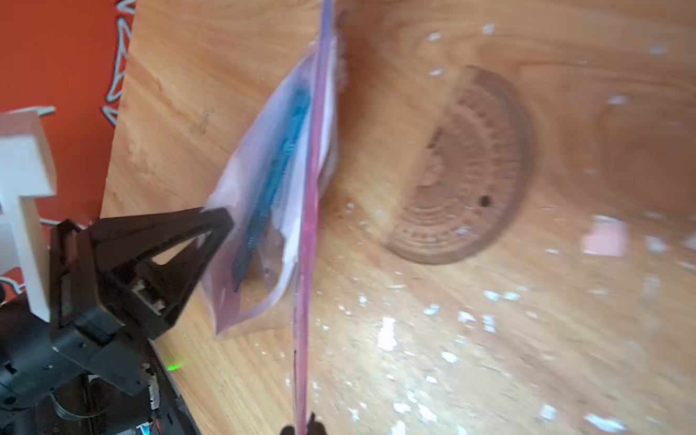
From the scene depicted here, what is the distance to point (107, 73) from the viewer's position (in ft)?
1.589

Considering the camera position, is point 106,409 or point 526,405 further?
point 106,409

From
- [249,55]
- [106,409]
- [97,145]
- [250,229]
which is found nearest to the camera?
[250,229]

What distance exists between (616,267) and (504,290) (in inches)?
1.67

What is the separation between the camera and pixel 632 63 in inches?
6.19

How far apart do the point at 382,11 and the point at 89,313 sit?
0.223 meters

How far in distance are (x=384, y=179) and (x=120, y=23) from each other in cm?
48.2

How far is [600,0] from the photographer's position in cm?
16.4

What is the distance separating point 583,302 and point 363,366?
0.122 metres

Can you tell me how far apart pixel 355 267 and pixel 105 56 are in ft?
1.614

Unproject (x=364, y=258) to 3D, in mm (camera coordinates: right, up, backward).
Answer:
(8, -25, -226)

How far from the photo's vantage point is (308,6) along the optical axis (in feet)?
0.847

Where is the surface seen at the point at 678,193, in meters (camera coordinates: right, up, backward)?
(0.120, 0.007, -0.147)

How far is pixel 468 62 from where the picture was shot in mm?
194

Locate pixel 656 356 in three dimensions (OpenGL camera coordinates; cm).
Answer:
(11.6, -5.1, -14.8)

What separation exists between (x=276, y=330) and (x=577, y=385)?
191 millimetres

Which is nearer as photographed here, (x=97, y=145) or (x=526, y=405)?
(x=526, y=405)

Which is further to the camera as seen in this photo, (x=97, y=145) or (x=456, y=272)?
(x=97, y=145)

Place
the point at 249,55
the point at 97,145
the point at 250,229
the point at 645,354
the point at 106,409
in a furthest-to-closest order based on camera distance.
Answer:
the point at 97,145 > the point at 106,409 > the point at 249,55 > the point at 250,229 > the point at 645,354

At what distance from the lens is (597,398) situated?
0.514ft

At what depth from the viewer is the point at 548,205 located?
0.559ft

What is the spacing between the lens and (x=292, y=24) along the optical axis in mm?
268

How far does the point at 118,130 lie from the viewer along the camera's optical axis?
1.541 ft
